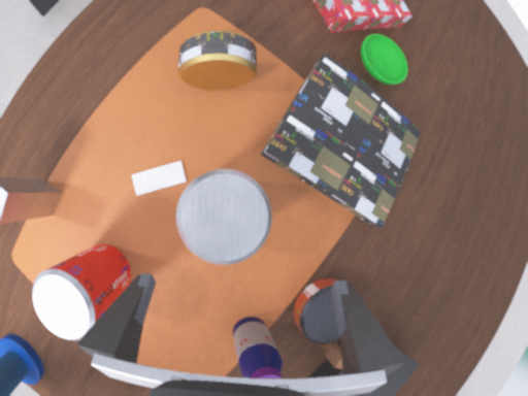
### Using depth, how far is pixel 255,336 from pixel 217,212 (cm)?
15.8

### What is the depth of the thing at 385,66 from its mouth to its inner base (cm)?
2.3

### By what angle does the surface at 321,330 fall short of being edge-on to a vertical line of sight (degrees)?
90

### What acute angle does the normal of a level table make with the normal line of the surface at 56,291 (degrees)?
0

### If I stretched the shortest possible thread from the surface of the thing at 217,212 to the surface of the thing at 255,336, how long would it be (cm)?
10.5

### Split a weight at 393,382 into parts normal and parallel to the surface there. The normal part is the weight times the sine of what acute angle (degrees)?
90

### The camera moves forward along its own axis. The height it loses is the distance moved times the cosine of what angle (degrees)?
12

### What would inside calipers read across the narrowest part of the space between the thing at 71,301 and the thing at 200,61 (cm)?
20.3

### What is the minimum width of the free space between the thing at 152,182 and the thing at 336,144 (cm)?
9.2

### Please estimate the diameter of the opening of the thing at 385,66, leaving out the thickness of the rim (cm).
7.8

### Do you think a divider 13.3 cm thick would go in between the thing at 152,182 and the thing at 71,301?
Nope.

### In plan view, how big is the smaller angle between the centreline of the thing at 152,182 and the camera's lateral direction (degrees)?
15

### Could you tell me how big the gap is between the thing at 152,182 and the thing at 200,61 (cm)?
8.8

